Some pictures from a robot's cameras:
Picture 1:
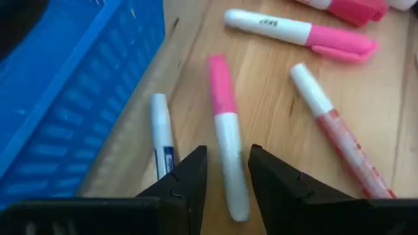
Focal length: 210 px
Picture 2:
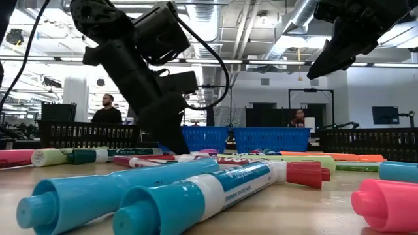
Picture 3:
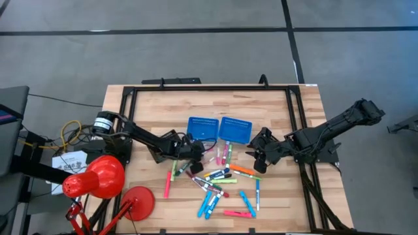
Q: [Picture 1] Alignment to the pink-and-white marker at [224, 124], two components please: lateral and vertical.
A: Left: 0.00 m, then up: 0.02 m.
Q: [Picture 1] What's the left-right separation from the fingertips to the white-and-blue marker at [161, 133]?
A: Left: 0.03 m.
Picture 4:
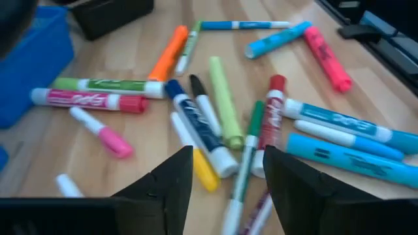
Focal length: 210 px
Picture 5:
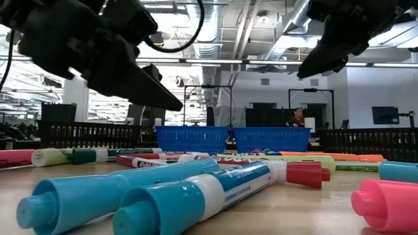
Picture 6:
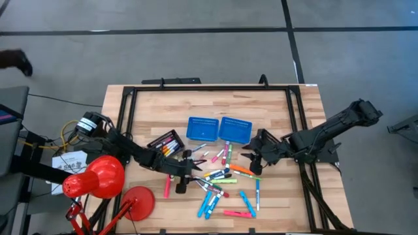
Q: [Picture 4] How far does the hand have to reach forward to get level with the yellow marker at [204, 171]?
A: About 0.05 m.
